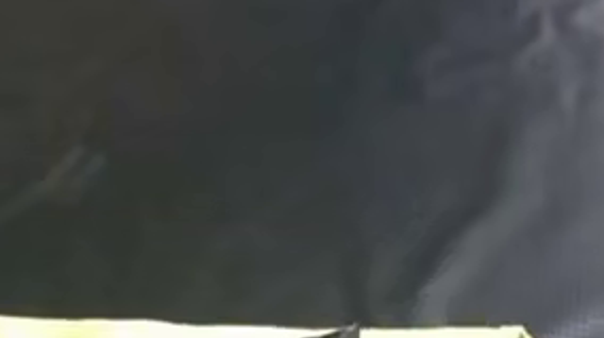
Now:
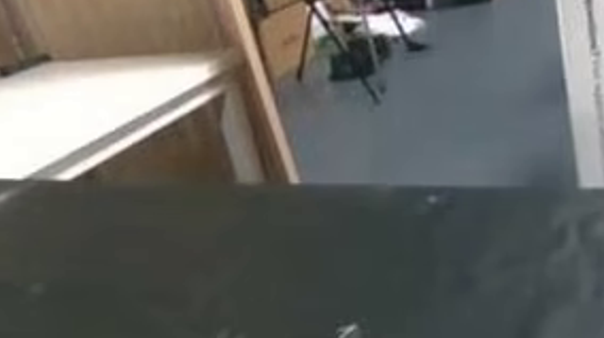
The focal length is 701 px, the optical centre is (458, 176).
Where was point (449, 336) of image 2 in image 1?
[389, 155]
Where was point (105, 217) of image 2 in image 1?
out of view
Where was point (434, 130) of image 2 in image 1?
out of view
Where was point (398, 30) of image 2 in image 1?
out of view
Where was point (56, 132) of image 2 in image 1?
out of view
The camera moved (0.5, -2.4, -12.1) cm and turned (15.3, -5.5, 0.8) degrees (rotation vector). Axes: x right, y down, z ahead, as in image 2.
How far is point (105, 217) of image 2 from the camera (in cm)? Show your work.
Same point in image 1: out of view, so can't triangulate
Depth ≈ 71.2 cm
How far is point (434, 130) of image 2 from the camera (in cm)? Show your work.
Same point in image 1: out of view, so can't triangulate
Depth ≈ 307.7 cm
